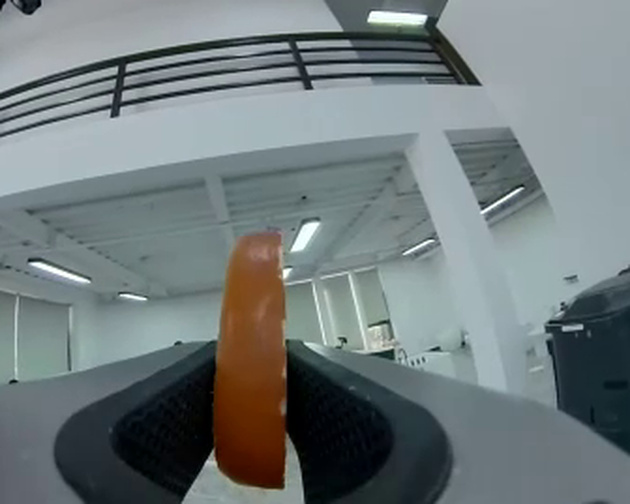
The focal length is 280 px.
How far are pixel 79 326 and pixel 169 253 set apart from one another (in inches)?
148.38

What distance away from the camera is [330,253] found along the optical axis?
18.473ft

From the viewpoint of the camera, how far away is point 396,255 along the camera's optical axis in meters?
7.42

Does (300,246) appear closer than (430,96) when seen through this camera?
No

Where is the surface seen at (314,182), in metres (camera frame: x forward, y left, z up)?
(2.700, -0.002, 0.662)

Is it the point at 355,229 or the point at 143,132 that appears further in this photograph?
the point at 355,229

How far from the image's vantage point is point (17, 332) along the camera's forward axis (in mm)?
3234

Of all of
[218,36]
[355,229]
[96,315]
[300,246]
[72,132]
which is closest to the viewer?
[72,132]

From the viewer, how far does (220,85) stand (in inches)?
72.10

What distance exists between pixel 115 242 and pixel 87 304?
438.9 centimetres

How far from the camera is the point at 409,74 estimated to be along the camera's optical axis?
219.8 cm

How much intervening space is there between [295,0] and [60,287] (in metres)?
6.58

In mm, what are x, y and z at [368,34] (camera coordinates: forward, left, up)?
(2259, -595, 2012)

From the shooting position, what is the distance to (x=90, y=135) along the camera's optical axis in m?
1.37

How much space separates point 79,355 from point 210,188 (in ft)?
19.15

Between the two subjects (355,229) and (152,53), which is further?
(355,229)

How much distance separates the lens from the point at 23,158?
1.23 m

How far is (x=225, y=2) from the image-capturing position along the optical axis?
2.27m

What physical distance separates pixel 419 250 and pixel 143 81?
6912 millimetres

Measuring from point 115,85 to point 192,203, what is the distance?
124.1 cm

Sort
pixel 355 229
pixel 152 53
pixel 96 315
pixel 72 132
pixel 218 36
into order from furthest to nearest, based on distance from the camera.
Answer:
pixel 96 315 > pixel 355 229 > pixel 218 36 > pixel 152 53 > pixel 72 132

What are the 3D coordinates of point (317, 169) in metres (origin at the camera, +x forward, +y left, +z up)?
(2.483, -0.038, 0.729)

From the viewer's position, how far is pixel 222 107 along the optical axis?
5.200 feet
